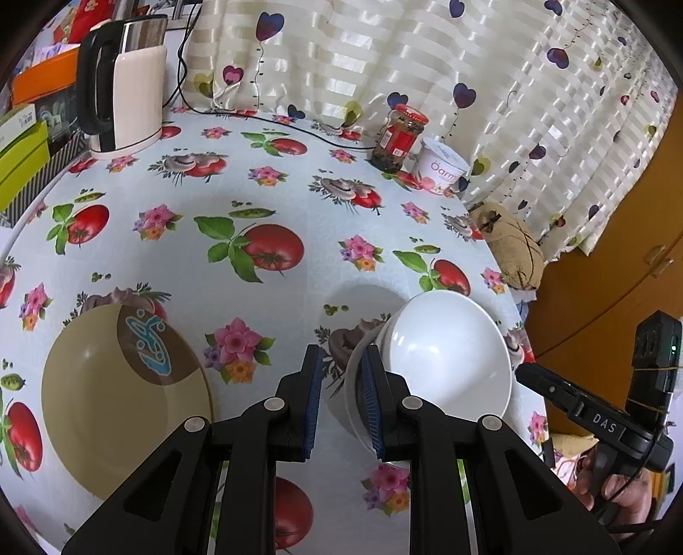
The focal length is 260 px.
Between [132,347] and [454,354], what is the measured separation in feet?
0.811

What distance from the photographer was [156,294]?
0.196m

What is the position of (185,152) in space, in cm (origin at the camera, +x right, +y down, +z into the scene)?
(-24.0, -21.1, 32.0)

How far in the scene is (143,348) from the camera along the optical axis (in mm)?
145

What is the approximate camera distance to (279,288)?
0.247 meters

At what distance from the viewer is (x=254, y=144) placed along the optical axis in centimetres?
38.5

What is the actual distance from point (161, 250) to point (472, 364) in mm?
306

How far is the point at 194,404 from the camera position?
0.139 meters

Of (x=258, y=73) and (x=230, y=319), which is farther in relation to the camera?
(x=258, y=73)

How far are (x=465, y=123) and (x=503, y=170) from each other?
0.184 m

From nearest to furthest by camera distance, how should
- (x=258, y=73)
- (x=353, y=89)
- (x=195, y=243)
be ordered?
(x=195, y=243), (x=258, y=73), (x=353, y=89)

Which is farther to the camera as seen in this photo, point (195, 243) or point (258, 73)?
point (258, 73)

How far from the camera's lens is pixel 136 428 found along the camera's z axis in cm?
12.3

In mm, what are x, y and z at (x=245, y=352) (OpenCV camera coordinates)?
(-77, 54, 201)

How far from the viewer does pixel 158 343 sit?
15.0 cm

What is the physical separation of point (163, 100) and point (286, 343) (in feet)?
1.949

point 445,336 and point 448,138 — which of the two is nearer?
point 445,336

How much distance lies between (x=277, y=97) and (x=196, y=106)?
18.3 cm

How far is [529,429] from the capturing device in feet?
0.803

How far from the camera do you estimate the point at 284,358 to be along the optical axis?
0.210 m

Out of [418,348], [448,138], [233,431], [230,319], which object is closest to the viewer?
[233,431]

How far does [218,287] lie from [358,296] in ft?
0.459

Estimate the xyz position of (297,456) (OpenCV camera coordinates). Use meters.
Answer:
(-0.013, 0.051, 0.067)
